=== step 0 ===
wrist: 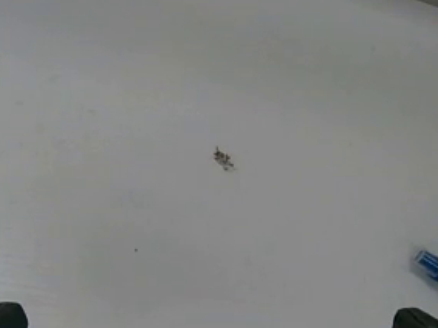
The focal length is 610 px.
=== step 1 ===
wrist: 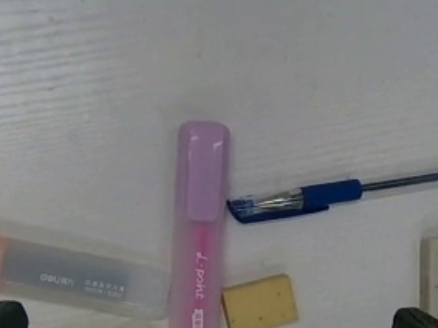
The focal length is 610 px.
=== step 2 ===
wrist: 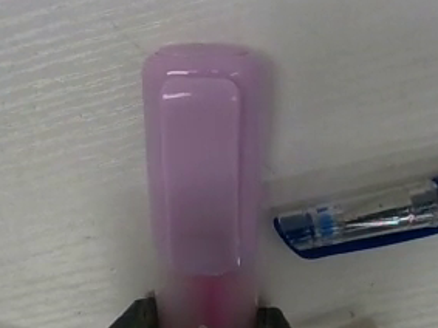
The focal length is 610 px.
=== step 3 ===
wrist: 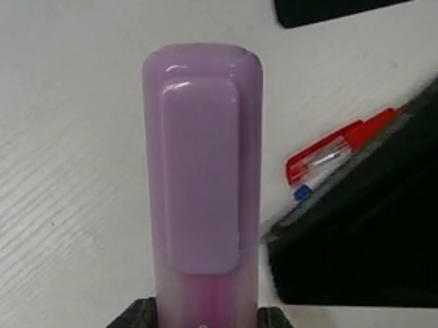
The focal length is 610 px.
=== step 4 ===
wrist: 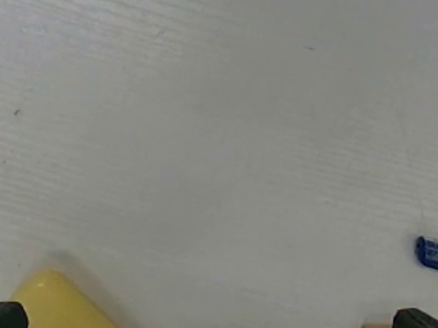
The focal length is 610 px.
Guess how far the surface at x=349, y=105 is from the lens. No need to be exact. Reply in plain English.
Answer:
10 inches.
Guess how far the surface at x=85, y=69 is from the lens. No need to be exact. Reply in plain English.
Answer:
Close to 9 inches.
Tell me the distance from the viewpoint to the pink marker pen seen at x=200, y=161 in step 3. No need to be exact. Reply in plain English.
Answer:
Maybe 5 inches.
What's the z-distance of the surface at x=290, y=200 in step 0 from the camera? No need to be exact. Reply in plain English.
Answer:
About 21 inches.
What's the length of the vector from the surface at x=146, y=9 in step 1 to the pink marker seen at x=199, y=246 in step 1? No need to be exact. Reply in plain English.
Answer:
~4 inches
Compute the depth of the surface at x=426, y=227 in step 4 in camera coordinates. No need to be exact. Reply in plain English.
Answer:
It's 10 inches away.
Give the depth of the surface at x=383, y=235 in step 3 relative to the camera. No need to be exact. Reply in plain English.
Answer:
It's about 3 inches away.
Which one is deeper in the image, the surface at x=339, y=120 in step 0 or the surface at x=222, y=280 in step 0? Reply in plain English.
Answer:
The more distant is the surface at x=339, y=120 in step 0.
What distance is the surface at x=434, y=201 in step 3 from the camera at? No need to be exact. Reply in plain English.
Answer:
The surface at x=434, y=201 in step 3 sits about 3 inches away.
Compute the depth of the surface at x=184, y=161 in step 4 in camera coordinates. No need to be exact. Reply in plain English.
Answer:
About 10 inches from the camera.
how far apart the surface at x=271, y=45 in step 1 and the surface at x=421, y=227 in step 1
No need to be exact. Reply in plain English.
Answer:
Approximately 5 inches.
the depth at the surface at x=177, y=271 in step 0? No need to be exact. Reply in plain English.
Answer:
About 18 inches from the camera.
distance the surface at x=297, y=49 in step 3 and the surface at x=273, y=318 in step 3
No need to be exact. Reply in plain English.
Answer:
Roughly 8 inches in a straight line.
